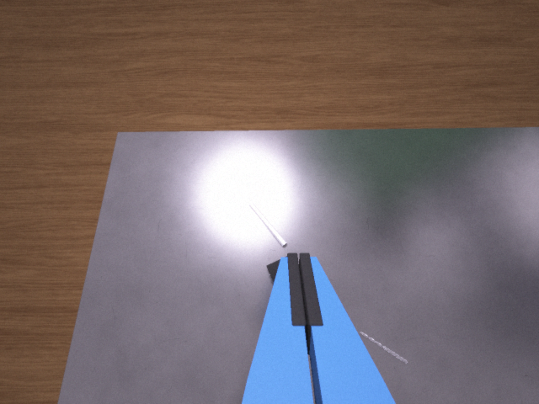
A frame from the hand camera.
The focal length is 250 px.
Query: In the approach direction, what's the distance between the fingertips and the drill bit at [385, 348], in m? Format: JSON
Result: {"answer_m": 0.103}
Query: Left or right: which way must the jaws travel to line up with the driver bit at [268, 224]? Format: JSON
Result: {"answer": "left"}
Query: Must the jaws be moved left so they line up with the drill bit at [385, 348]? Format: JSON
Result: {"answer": false}
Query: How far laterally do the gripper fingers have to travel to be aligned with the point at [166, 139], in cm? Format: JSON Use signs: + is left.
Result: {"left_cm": 20.0}
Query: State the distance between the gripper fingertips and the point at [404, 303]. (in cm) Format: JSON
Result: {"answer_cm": 28.3}
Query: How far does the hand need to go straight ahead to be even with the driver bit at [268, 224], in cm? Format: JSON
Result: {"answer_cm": 21.0}
